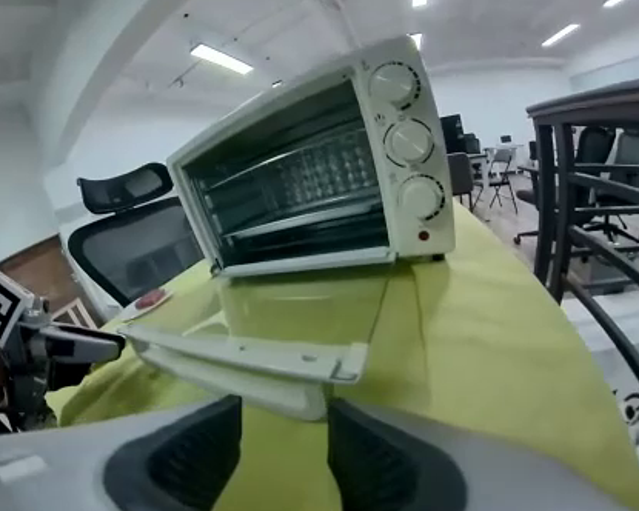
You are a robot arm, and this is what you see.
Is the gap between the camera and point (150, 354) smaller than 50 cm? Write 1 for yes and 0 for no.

1

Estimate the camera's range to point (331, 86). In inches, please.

10.0 in.

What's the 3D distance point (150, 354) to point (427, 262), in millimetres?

394 mm.

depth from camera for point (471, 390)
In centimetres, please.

13.3 cm.

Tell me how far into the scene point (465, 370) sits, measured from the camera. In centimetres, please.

15.0 cm.

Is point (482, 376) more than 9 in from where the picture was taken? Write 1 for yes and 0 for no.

0

